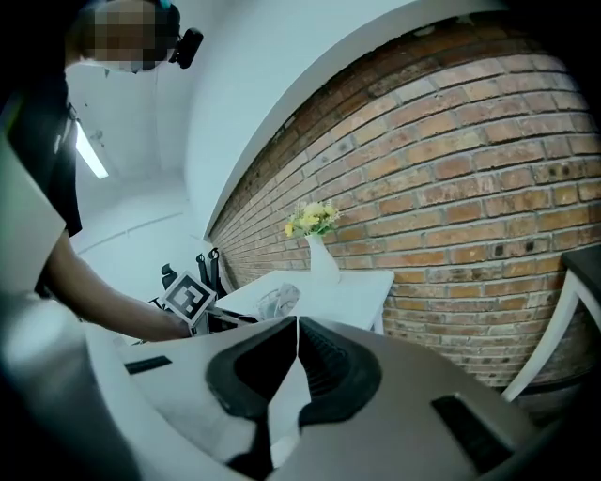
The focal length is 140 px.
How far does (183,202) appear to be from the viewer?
2.316m

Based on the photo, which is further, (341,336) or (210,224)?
(210,224)

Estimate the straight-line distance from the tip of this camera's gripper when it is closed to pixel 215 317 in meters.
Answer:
0.177

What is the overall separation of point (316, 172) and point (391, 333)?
745 millimetres

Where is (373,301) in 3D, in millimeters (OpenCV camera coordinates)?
(188, 153, 332)

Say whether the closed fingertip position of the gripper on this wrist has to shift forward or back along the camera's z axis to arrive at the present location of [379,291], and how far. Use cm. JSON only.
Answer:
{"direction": "forward", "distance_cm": 25.2}

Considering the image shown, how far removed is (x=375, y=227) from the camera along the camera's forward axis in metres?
0.434

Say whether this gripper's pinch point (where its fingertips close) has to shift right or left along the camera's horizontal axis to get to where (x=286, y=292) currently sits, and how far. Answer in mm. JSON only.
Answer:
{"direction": "left", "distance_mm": 26}

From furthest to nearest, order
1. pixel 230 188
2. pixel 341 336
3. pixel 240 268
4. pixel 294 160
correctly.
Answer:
pixel 240 268, pixel 230 188, pixel 294 160, pixel 341 336

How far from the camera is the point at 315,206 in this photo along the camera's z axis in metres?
0.453

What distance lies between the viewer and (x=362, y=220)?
46.0cm

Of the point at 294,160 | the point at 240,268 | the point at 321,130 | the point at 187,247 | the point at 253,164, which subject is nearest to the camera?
the point at 321,130

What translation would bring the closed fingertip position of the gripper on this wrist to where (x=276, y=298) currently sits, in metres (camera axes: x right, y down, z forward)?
(-0.045, 0.064, 0.177)

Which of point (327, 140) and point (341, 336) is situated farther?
point (327, 140)

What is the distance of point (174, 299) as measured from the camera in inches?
6.30

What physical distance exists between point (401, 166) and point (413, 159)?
40 millimetres

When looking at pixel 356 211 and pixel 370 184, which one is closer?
pixel 370 184

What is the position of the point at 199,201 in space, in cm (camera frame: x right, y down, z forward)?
(-136.4, -55.1, 162.5)

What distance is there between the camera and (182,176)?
2.318m

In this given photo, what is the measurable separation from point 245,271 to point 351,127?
5.131 ft

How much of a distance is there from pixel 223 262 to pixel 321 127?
7.852ft

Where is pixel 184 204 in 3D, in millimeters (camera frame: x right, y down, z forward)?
(-2344, -769, 2323)

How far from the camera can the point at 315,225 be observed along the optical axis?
44.6 centimetres

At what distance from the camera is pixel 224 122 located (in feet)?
2.005

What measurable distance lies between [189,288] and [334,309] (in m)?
0.340

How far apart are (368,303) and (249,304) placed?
0.477 m

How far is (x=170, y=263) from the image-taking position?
6.736 feet
